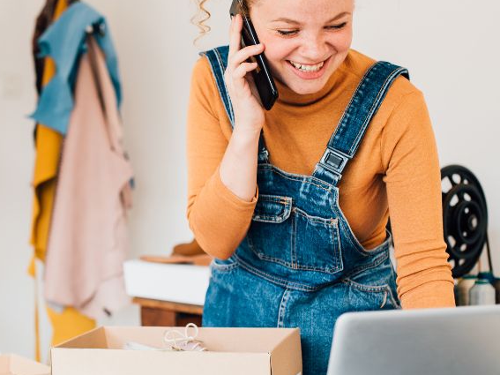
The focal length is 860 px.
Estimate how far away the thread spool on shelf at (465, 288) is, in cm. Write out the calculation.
Edges: (467, 275), (460, 306)
True span ≈ 8.2 cm
Span in the image = √((467 − 460)² + (306 − 275)²) = 32 px
Depth = focal length × true span / span in the image = 860 × 8.2 / 32 = 220.4 cm
